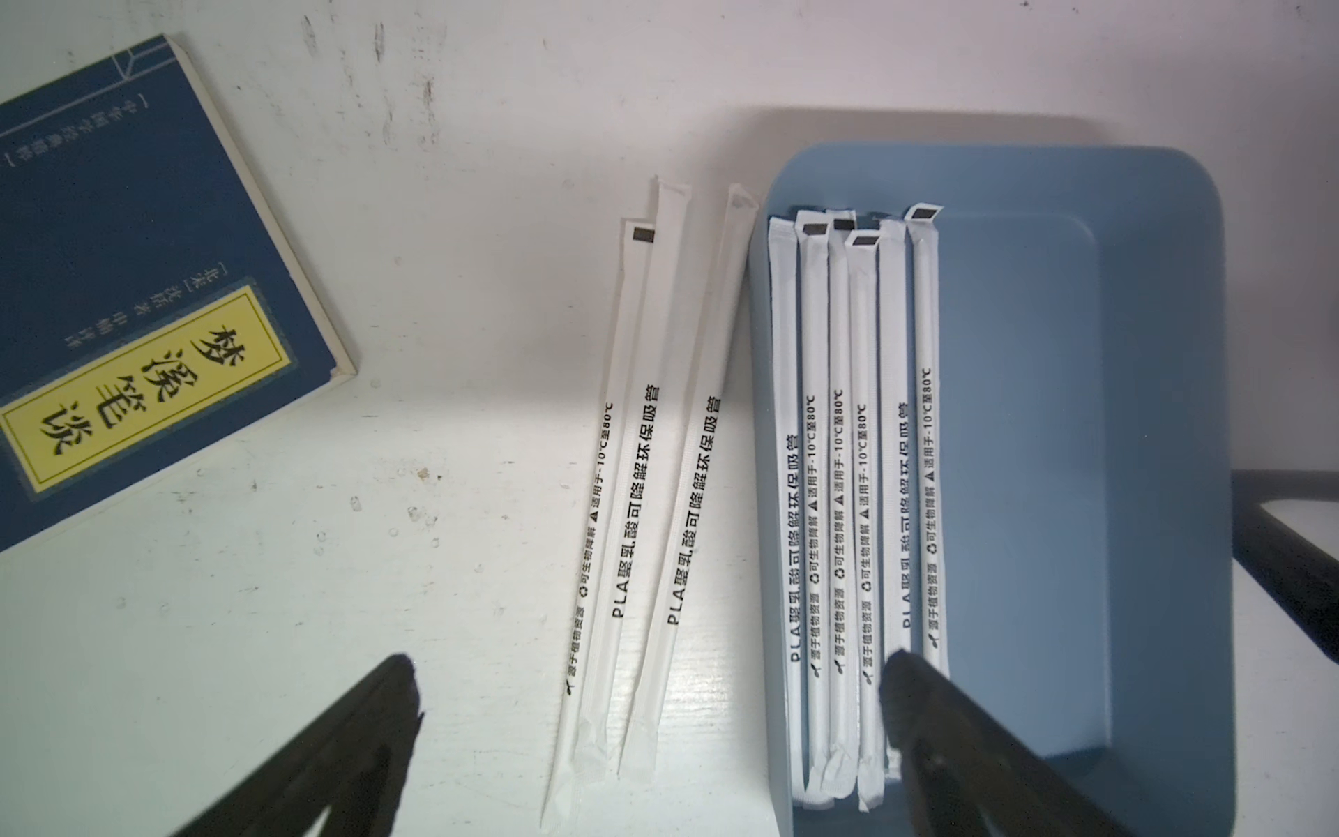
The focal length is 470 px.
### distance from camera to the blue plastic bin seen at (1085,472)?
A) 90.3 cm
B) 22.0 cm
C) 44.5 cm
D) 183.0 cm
B) 22.0 cm

